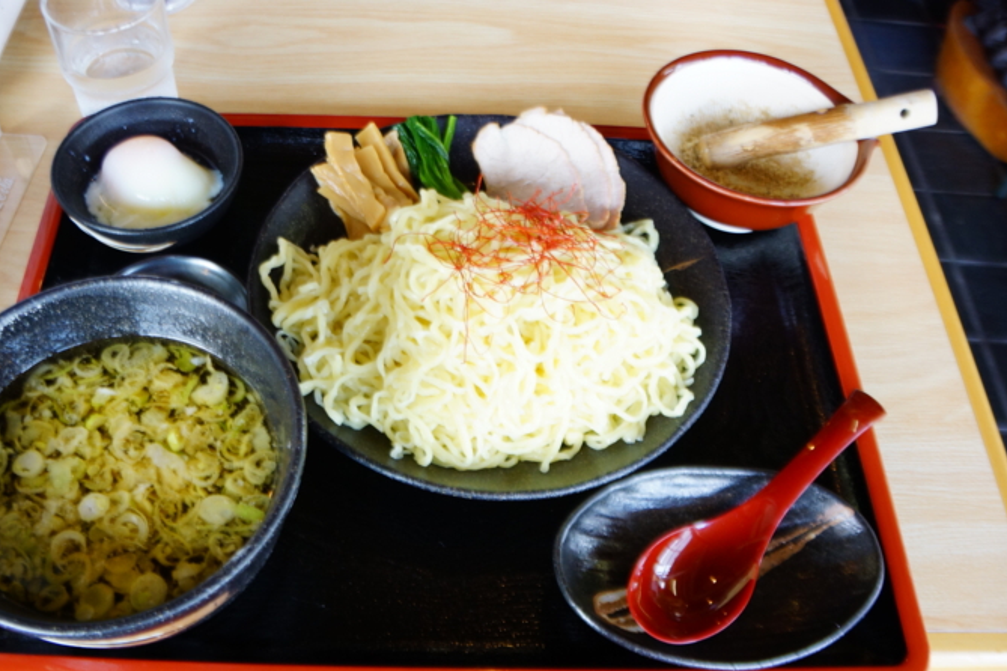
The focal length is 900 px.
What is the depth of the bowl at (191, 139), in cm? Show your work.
Edges: (50, 174), (241, 174)
Physical size ≈ 10.3 cm
Apparent size = 241 - 50 = 191 px
Distance from the camera = focal length · physical size / apparent size = 900 · 10.3 / 191 = 48.5 cm
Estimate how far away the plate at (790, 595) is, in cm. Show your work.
Edges: (554, 562), (885, 576)
Physical size ≈ 14.9 cm
Apparent size = √((885 - 554)² + (576 - 562)²) = 331 px
Distance from the camera = focal length · physical size / apparent size = 900 · 14.9 / 331 = 40.5 cm
